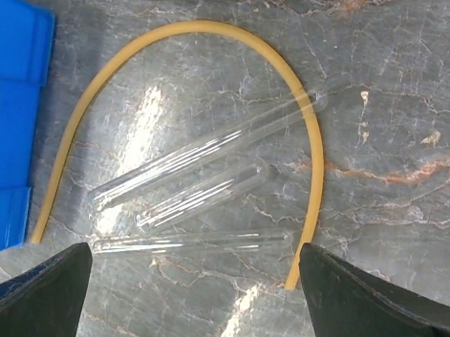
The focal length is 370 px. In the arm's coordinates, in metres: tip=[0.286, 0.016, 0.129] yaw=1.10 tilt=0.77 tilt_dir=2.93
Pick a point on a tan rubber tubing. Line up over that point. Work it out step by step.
Tan rubber tubing: at (216, 28)
Spot straight below the gripper: (237, 210)
Offset right in the image ≈ -0.013 m
Offset up in the image ≈ 0.122 m
Image right, in the arm's axes = (cos(yaw), sin(yaw)) = (cos(1.10), sin(1.10)) = (0.454, 0.891)
Image up, in the arm's axes = (-sin(yaw), cos(yaw)) = (-0.891, 0.454)
Move = offset right × image right + offset up × image up = -0.013 × (0.454, 0.891) + 0.122 × (-0.891, 0.454) = (-0.115, 0.044) m
Goal = tip + move = (0.286, 0.016) + (-0.115, 0.044) = (0.171, 0.060) m
Distance to move = √((-0.115)² + 0.044²) = 0.123 m
Lined up to begin with (within 0.02 m)? 0.123 ≥ 0.02, so no
